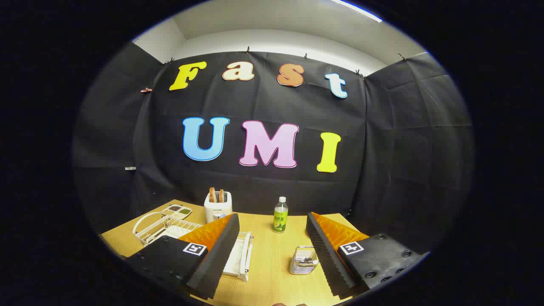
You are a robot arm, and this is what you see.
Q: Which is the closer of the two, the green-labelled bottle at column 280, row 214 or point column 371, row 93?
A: the green-labelled bottle at column 280, row 214
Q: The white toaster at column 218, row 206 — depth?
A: 19.8 inches
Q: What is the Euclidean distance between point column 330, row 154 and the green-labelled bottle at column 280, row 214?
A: 22.5 inches
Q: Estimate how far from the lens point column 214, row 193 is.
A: 23.2 inches
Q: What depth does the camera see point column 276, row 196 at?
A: 32.6 inches
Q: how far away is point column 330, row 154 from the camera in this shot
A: 34.7 inches
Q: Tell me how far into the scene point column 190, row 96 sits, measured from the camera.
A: 28.0 inches
